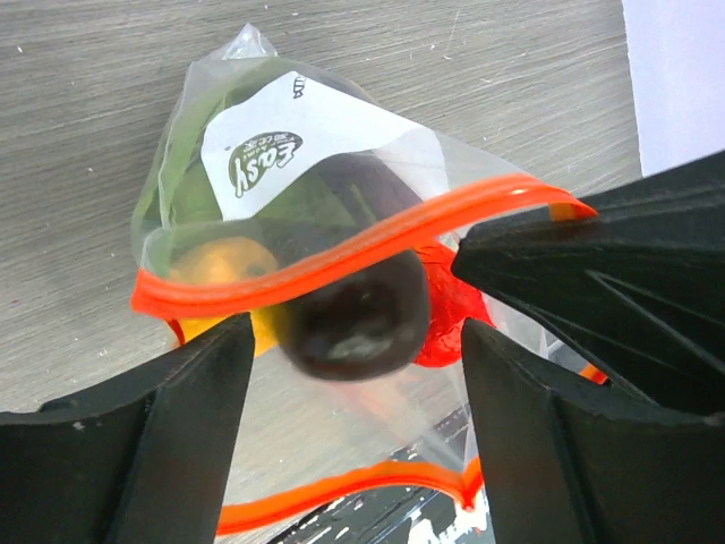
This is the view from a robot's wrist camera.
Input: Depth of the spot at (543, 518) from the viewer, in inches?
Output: About 3.3 inches.
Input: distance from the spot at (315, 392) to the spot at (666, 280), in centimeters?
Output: Roughly 29.8 centimeters.
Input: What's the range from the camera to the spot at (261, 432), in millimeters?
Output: Somewhere near 340 millimeters.
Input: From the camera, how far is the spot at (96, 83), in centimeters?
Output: Maybe 26.5 centimeters.
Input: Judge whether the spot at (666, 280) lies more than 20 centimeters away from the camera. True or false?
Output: false
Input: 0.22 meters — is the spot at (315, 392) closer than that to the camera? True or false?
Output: false
